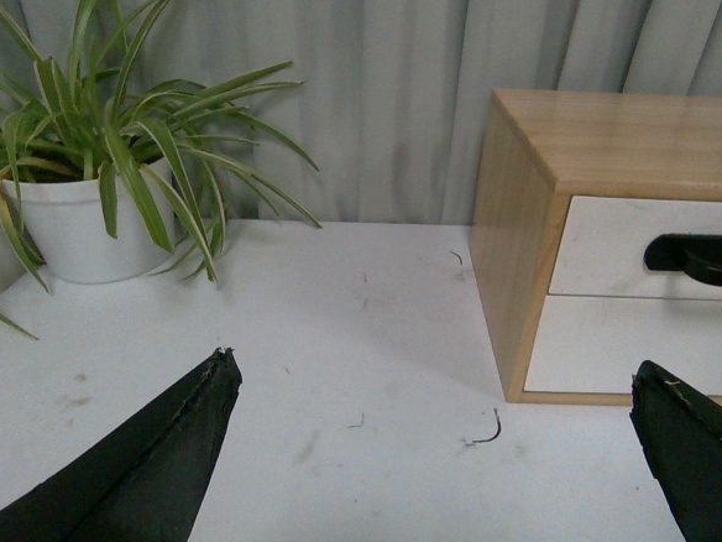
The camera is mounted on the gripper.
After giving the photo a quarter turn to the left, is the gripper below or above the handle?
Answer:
below
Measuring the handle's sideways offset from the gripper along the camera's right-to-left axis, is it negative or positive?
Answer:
negative
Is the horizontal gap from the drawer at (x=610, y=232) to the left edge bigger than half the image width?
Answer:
yes
